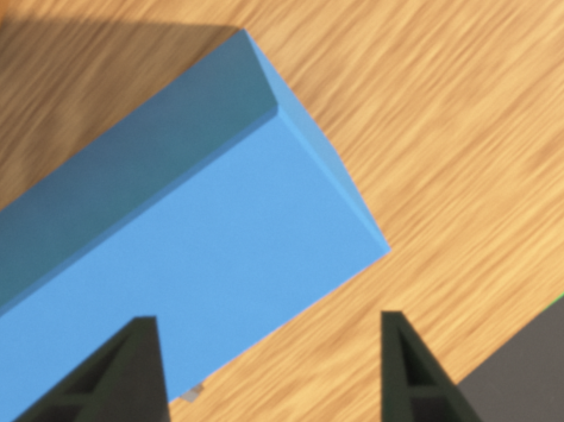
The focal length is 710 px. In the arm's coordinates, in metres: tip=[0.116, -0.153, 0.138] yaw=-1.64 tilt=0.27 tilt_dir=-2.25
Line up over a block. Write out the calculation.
Block: pixel (116, 247)
Spot straight below the gripper: (201, 56)
Error right in the image ≈ -0.026 m
Error up in the image ≈ -0.021 m
Image right, in the arm's axes = (cos(yaw), sin(yaw)) = (cos(-1.64), sin(-1.64)) = (-0.069, -0.998)
Image up, in the arm's axes = (-sin(yaw), cos(yaw)) = (0.998, -0.069)
Move = error right × image right + error up × image up = -0.026 × (-0.069, -0.998) + (-0.021) × (0.998, -0.069) = (-0.019, 0.027) m
Goal = tip + move = (0.116, -0.153) + (-0.019, 0.027) = (0.097, -0.126) m
Distance to move = √((-0.019)² + 0.027²) = 0.033 m
Already lined up (within 0.02 m)? 0.033 ≥ 0.02, so no
